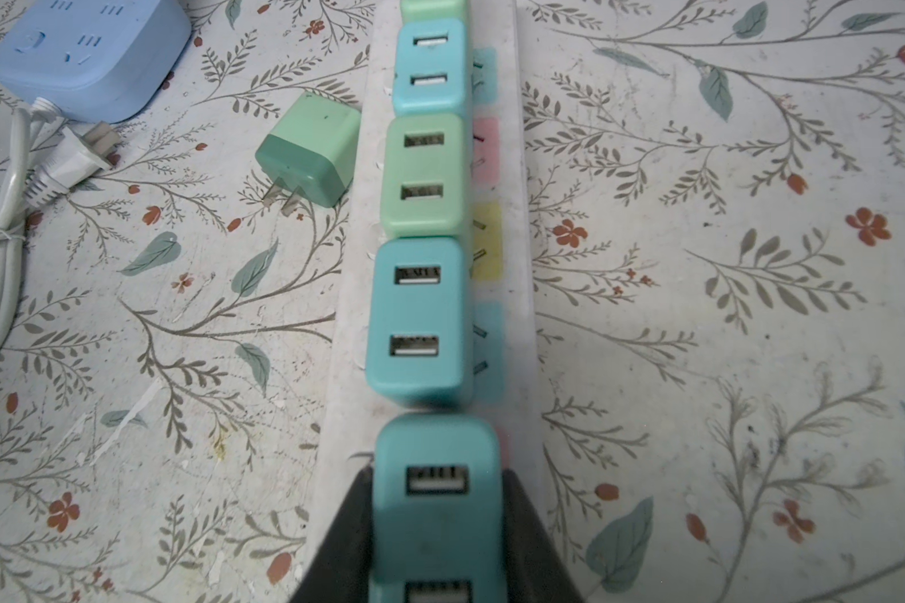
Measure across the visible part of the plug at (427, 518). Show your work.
Actual size ≈ 2.5 cm
Edges: (372, 518), (502, 518)
Size in pixels = 502 - 372 = 130 px
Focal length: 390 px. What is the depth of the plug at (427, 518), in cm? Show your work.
Distance from the camera = focal length * actual size / size in pixels = 390 * 2.5 / 130 = 7.5 cm
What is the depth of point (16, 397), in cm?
18.8
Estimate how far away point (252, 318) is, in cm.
18.8
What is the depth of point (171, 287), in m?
0.200
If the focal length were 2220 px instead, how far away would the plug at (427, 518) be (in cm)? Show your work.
Distance from the camera = focal length * actual size / size in pixels = 2220 * 2.5 / 130 = 42.7 cm
